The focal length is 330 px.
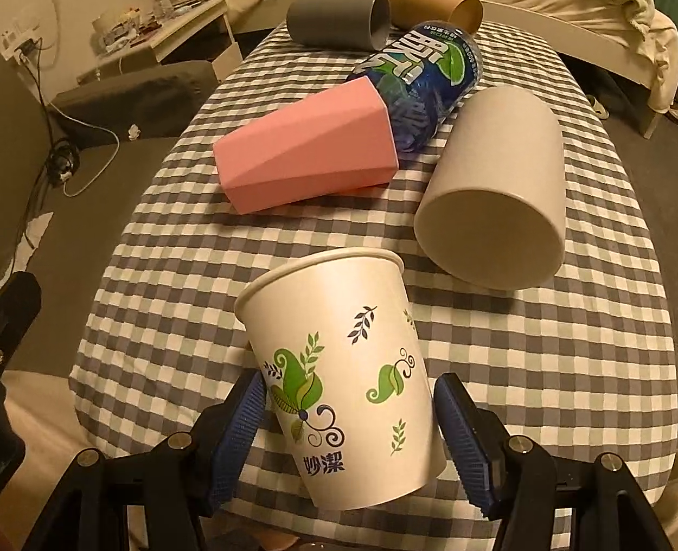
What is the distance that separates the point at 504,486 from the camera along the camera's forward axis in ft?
0.195

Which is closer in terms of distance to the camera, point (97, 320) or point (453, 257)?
point (453, 257)

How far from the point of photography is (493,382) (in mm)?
140

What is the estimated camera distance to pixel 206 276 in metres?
0.185

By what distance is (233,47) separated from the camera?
39.99 inches

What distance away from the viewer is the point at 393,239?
0.601 feet

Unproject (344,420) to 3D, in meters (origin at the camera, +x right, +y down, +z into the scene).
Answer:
(0.001, 0.042, 0.091)

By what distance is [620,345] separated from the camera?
13.5 cm

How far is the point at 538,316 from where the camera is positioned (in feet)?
0.496

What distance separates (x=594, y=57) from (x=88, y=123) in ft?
5.326

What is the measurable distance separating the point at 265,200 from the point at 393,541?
186 mm

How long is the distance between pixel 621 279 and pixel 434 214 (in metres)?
0.138

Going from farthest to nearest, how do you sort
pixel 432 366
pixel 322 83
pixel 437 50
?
pixel 322 83 → pixel 437 50 → pixel 432 366

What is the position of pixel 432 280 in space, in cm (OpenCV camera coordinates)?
(4.8, 0.2, 16.9)

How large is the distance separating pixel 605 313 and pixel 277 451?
190 mm

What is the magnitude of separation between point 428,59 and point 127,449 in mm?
287

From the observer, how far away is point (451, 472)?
0.123 meters

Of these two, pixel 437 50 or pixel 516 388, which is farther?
pixel 437 50

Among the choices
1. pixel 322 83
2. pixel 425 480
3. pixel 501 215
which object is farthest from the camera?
pixel 322 83

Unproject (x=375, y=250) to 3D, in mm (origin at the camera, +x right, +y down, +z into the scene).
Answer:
(11, -8, 106)

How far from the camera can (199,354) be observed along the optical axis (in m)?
0.162

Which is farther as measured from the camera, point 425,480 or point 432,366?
point 432,366

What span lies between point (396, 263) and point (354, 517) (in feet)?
0.361
